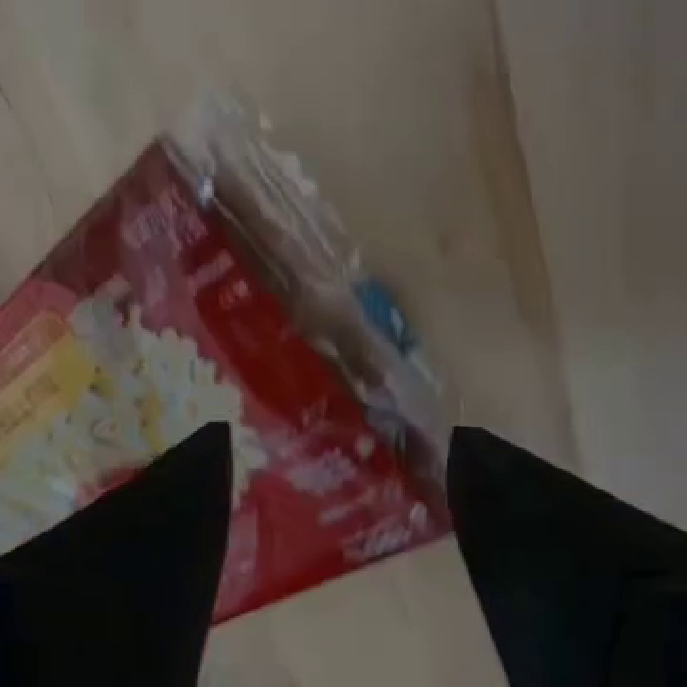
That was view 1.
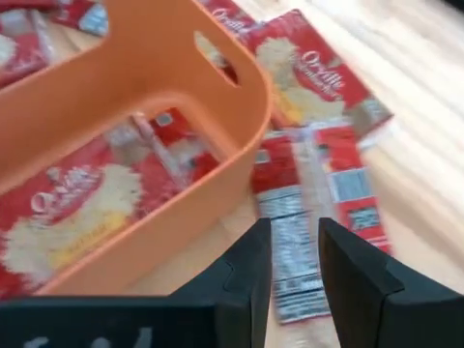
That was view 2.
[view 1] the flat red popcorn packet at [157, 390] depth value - 153 mm.
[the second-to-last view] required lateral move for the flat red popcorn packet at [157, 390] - Left.
